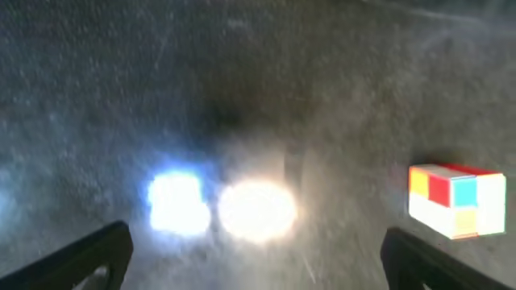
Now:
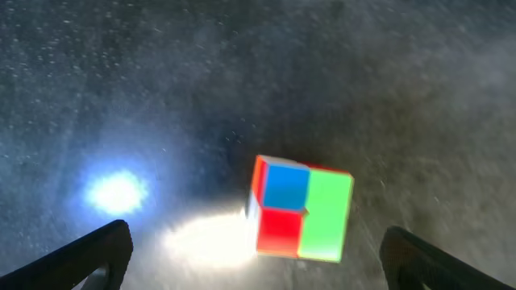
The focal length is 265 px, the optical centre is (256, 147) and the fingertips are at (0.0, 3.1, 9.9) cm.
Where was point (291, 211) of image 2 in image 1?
[470, 207]
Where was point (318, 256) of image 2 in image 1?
[490, 232]
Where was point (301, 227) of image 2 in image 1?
[476, 216]
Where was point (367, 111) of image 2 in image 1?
[479, 116]
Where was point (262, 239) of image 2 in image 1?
[455, 230]
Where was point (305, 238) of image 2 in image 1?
[481, 222]
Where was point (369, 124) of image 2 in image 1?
[482, 125]
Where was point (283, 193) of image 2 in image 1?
[463, 197]
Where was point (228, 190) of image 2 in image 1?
[394, 198]
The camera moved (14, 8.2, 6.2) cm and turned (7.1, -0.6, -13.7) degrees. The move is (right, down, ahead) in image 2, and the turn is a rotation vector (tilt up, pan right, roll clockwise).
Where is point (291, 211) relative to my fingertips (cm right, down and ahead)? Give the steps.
Same point in image 1: (470, 207)
Lens distortion: small
Corrected for the turn = (470, 207) rotated by (-7.1, 0.6, 13.7) degrees = (460, 296)
Disparity in x = 460 - 291 = 169 px
Pixels from centre = 460 - 256 = 204 px
Depth = (focal length * move right - pixels from centre * move ahead) / disparity = (265 * 14 - 204 * 6.2) / 169 = (3710 - 1264.8) / 169 = 2445.2 / 169 = 14.5 cm
Right of the camera = (x - centre x) * depth / focal length = (291 - 256) * 14.5 / 265 = 1.9 cm
Down from the camera = (y - centre y) * depth / focal length = (211 - 147) * 14.5 / 265 = 3.5 cm
From the fingertips = (right, down, depth) - fingertips = (1.9, 3.5, 14.5) - (0.0, 3.1, 9.9) = (1.9, 0.4, 4.6) cm
Between the fingers? no
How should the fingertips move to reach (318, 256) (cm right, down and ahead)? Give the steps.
Same point in image 1: (490, 232)
Lens distortion: small
Corrected for the turn = (490, 232) rotated by (-7.1, 0.6, 13.7) degrees = (477, 329)
Disparity in x = 477 - 318 = 159 px
Pixels from centre = 477 - 256 = 221 px
Depth = (focal length * move right - pixels from centre * move ahead) / disparity = (265 * 14 - 221 * 6.2) / 159 = (3710 - 1370.2) / 159 = 2339.8 / 159 = 14.7 cm
Right of the camera = (x - centre x) * depth / focal length = (318 - 256) * 14.7 / 265 = 3.4 cm
Down from the camera = (y - centre y) * depth / focal length = (256 - 147) * 14.7 / 265 = 6.0 cm
From the fingertips = (right, down, depth) - fingertips = (3.4, 6.0, 14.7) - (0.0, 3.1, 9.9) = (3.4, 2.9, 4.8) cm
Between the fingers? no
